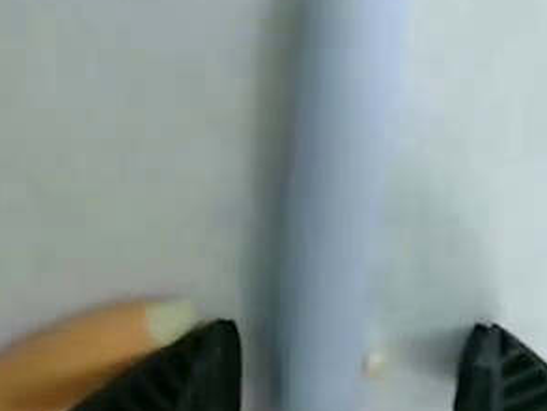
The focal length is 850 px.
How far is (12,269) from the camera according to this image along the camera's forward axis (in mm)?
125

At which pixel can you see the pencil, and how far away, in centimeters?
[6,385], 12.4 centimeters

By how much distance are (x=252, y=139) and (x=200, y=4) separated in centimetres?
2.0

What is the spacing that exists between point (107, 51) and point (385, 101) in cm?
3.9

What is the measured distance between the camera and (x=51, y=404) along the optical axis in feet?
0.407

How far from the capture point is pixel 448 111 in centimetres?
12.0

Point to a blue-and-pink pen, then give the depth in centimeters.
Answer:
(325, 193), 11.8 centimeters

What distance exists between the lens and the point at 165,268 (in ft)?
0.412

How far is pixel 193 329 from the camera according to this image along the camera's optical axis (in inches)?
5.02

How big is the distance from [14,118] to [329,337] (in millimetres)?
55

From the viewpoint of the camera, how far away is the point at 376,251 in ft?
0.416

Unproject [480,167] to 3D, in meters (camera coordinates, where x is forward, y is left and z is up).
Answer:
(0.123, -0.030, 0.005)

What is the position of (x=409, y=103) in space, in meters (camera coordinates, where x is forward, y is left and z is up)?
(0.121, -0.019, 0.014)

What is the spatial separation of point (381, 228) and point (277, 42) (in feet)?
0.104

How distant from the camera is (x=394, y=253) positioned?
0.128 m

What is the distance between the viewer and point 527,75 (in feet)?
0.390
